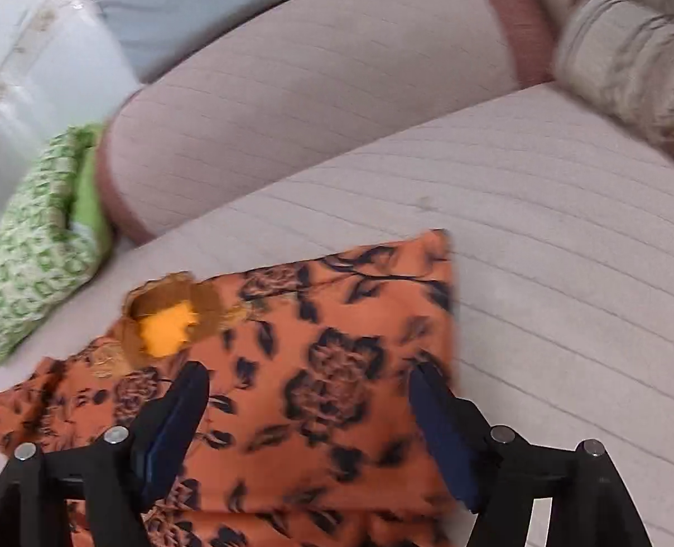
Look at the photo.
Do you think the collar or the point at (193, 250) is closer to the camera?
The collar

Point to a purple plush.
Not found

